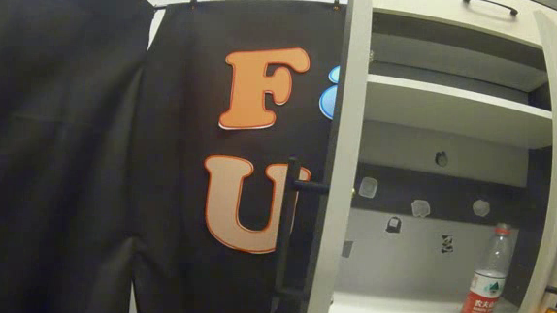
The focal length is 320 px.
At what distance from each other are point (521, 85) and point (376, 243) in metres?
0.607

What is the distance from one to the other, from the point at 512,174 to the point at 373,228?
41.4cm

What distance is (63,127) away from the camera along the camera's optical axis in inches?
25.63

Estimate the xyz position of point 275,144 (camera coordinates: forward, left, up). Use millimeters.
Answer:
(878, 10, 38)

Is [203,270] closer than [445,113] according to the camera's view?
No

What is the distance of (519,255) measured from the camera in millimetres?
551

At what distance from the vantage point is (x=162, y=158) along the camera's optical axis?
0.908 meters

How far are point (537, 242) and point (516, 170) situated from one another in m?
0.231

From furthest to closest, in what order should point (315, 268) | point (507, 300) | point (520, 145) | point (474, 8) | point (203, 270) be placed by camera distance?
point (203, 270), point (520, 145), point (507, 300), point (474, 8), point (315, 268)

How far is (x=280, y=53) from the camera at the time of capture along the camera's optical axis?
37.30 inches

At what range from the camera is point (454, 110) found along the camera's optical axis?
515mm

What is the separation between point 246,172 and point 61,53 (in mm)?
661

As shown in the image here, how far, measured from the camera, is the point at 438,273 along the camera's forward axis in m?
0.630

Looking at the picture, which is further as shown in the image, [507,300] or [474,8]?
[507,300]

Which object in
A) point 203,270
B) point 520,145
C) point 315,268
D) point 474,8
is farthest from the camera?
point 203,270

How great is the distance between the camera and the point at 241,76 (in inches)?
37.37

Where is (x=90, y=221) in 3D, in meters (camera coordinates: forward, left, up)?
(0.717, 0.513, -0.189)

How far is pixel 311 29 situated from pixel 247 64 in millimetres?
254

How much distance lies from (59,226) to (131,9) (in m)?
0.846

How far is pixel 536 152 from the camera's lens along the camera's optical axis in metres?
0.590

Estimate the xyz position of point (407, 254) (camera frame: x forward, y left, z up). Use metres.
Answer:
(0.654, -0.305, -0.258)

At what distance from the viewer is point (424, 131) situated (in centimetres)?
69.4
